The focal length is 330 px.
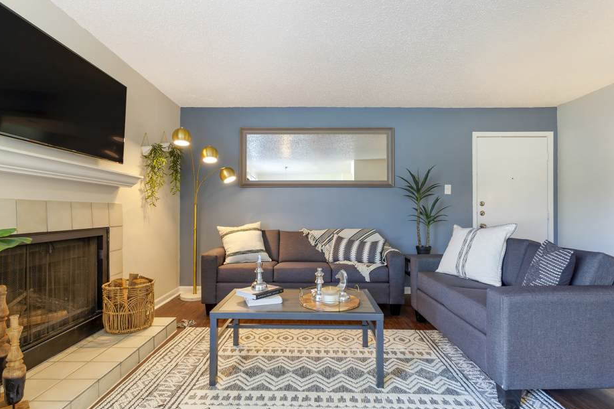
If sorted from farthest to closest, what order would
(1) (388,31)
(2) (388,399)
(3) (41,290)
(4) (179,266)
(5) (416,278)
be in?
(4) (179,266), (5) (416,278), (1) (388,31), (3) (41,290), (2) (388,399)

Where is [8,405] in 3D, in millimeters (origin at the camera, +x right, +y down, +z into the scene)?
(-1285, 867, 1394)

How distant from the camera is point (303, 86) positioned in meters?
3.43

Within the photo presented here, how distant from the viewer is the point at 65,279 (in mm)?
2228

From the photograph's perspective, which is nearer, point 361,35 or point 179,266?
point 361,35

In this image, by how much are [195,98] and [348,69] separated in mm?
1814

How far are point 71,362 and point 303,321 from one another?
1.71 meters

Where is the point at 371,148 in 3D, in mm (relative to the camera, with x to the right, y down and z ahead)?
(795, -686, 4082)

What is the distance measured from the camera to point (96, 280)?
2.51 meters

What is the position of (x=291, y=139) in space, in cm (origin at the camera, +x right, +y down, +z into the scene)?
(-19, -80, 407)

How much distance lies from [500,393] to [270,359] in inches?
52.8

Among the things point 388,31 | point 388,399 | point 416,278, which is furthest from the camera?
point 416,278

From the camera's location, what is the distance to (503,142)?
408cm

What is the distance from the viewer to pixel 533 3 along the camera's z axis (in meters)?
2.09

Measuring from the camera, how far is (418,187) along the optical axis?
391 cm

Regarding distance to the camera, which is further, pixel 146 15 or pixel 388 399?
pixel 146 15

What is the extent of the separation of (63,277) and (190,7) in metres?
1.97

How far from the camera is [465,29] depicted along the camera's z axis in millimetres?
2379

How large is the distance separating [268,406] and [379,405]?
56 centimetres

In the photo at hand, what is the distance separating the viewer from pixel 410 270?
3.15 m

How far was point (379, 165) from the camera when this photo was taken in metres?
4.08

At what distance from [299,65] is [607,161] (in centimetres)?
336

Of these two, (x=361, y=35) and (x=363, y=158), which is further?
(x=363, y=158)
